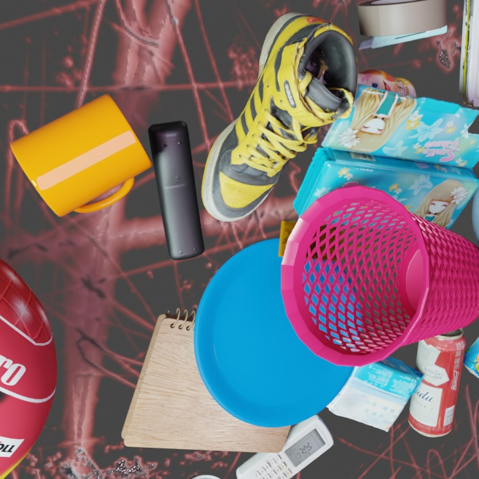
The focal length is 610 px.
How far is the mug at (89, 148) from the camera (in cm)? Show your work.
Opposite edges: (32, 186), (132, 129)
Physical span across the line of sight ≈ 10.9 cm
Apparent span = √((132 − 32)² + (186 − 129)²) = 115 px
Distance from the camera = focal length × physical span / apparent span = 610 × 10.9 / 115 = 57.8 cm
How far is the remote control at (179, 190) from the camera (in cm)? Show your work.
Opposite edges: (167, 122), (187, 259)
Physical span across the line of sight ≈ 14.7 cm
Apparent span = √((187 − 167)² + (259 − 122)²) = 138 px
Distance from the camera = focal length × physical span / apparent span = 610 × 14.7 / 138 = 65.0 cm
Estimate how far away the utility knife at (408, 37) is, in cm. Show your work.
Opposite edges: (360, 44), (447, 31)
Physical span across the line of sight ≈ 10.3 cm
Apparent span = √((447 − 360)² + (44 − 31)²) = 88 px
Distance from the camera = focal length × physical span / apparent span = 610 × 10.3 / 88 = 71.4 cm
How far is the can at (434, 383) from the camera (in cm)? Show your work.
Opposite edges: (443, 334), (429, 437)
Physical span across the line of sight ≈ 15.2 cm
Apparent span = √((443 − 429)² + (437 − 334)²) = 104 px
Distance from the camera = focal length × physical span / apparent span = 610 × 15.2 / 104 = 89.2 cm
